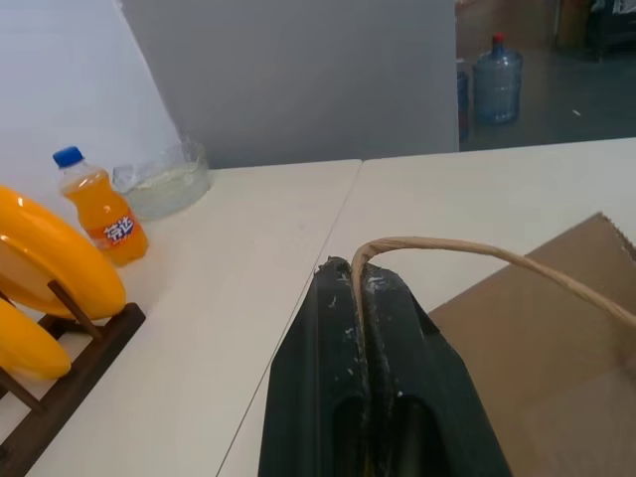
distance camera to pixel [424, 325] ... 7 centimeters.
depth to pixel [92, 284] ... 35 centimeters.
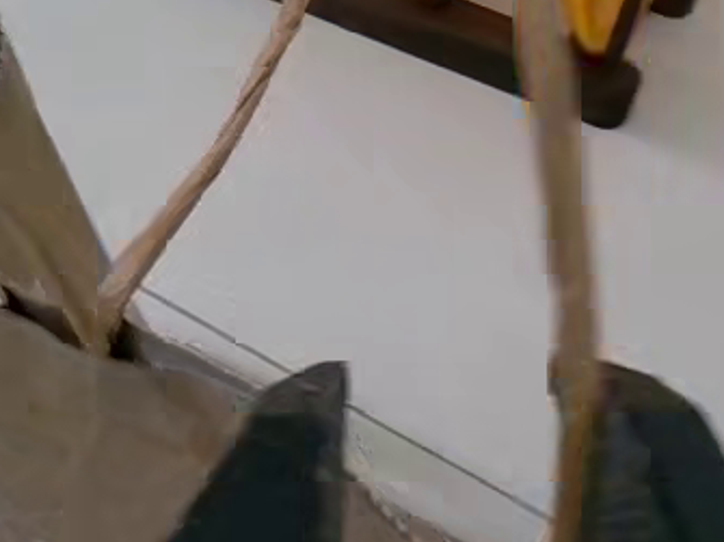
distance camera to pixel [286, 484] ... 7 centimeters.
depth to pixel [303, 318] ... 29 centimeters.
